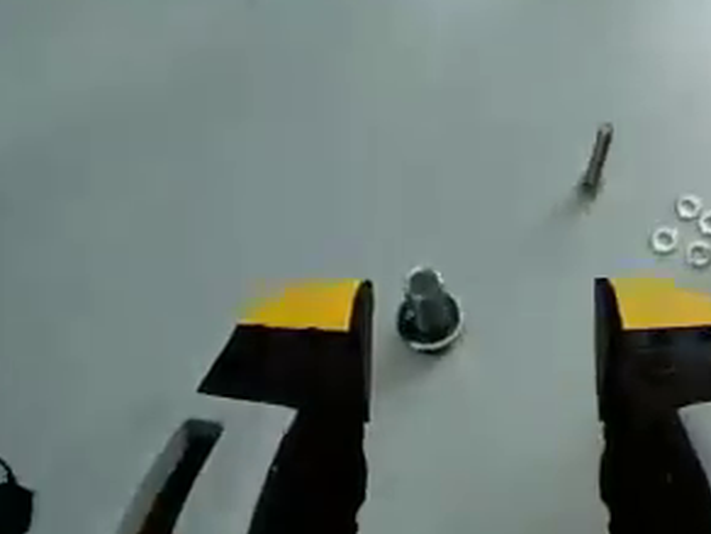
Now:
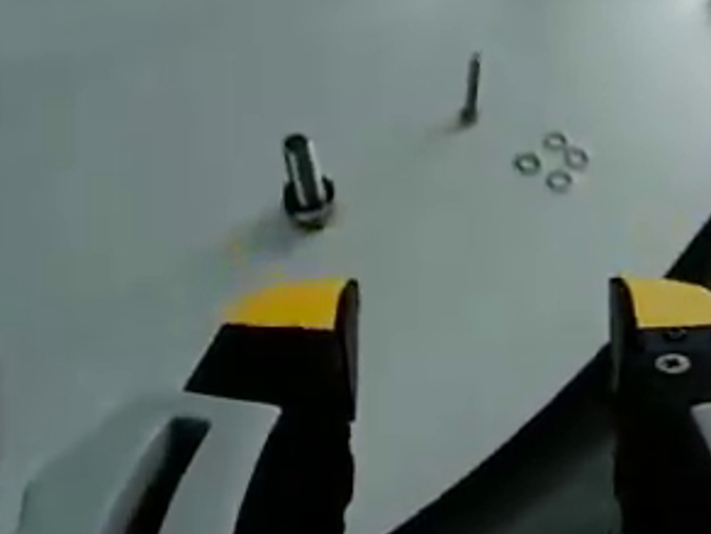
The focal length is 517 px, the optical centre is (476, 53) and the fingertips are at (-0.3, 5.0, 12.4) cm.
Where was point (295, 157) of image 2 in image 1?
[421, 291]
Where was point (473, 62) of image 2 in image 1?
[601, 132]
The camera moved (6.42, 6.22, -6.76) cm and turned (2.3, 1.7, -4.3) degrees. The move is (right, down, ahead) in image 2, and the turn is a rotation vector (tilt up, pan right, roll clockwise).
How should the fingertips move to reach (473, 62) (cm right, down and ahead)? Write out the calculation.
Same point in image 1: (601, 132)
Lens distortion: small
Without the rotation = (601, 132) rotated by (-2.3, -1.7, 4.3) degrees = (579, 161)
Disparity in x = 579 - 473 = 106 px
Pixels from centre = 579 - 476 = 103 px
Depth = (focal length * move right - pixels from centre * move ahead) / disparity = (517 * 6.42 - 103 * (-6.76)) / 106 = (3319.14 - (-696.28)) / 106 = 4015.42 / 106 = 37.9 cm
Right of the camera = (x - centre x) * depth / focal length = (473 - 476) * 37.9 / 517 = -0.2 cm
Down from the camera = (y - centre y) * depth / focal length = (62 - 53) * 37.9 / 517 = 0.7 cm
Offset = (right, down, depth) - fingertips = (-0.2, 0.7, 37.9) - (-0.3, 5.0, 12.4) = (0.1, -4.3, 25.5) cm
Between the fingers? no
